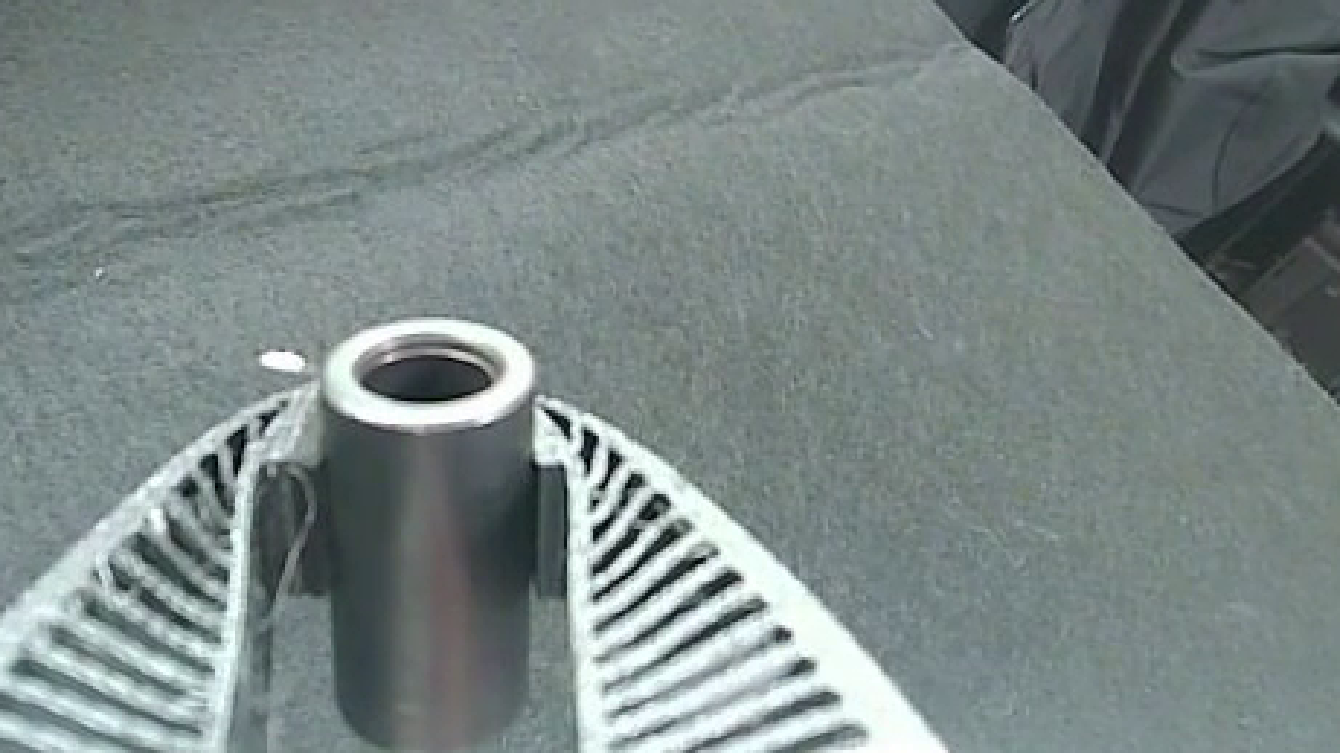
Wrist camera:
Operator: How long is the upright sleeve at (x=431, y=550), as best you can tell?
Robot: 4 cm
Operator: How wide does the hand have to open to take the upright sleeve at (x=431, y=550)?
Robot: 2 cm
Operator: Please report the distance between the lens and the upright sleeve at (x=431, y=550).
Robot: 12 cm
